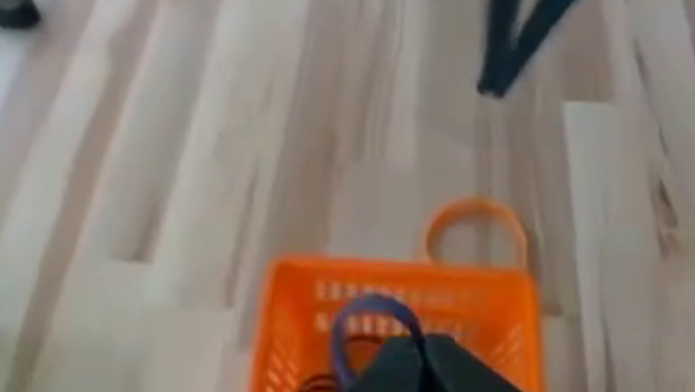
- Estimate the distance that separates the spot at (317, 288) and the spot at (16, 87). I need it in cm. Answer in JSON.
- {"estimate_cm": 25.8}
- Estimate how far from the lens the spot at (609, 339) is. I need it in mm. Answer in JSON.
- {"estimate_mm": 305}
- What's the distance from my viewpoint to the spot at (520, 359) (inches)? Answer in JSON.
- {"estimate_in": 9.9}
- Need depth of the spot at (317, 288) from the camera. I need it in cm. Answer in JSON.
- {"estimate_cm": 27.8}
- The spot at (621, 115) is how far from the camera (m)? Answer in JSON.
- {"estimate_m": 0.384}
